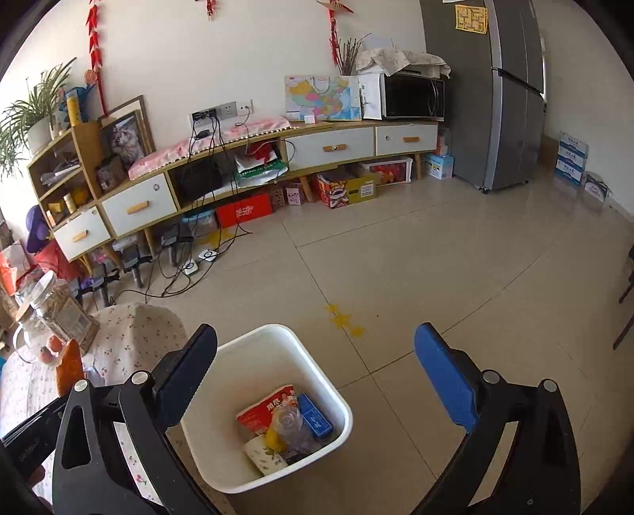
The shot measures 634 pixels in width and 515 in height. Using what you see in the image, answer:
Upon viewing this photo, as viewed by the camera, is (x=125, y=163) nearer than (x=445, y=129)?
Yes

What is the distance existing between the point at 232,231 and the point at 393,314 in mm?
837

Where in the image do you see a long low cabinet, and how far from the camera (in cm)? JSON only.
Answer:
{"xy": [238, 186], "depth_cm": 102.6}

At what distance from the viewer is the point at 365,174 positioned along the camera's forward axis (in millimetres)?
1232

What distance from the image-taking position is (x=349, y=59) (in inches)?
39.90

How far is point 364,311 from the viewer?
0.706m

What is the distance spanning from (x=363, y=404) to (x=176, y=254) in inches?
38.72

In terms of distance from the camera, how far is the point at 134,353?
0.965 feet

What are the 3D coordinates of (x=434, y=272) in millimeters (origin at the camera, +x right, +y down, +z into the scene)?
(410, 48, 791)

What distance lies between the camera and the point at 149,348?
0.350 meters

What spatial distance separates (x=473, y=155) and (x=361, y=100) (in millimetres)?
765

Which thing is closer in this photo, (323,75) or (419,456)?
(419,456)

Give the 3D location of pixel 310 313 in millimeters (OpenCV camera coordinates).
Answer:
(-19, 163, 722)

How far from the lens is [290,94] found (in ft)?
3.583

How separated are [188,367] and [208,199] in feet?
3.527

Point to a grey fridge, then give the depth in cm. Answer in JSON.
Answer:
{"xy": [495, 99], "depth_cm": 85.5}

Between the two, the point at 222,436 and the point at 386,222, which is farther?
the point at 386,222

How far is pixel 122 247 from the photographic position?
932 millimetres

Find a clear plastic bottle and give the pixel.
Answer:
[291, 426]

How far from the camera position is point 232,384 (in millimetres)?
389
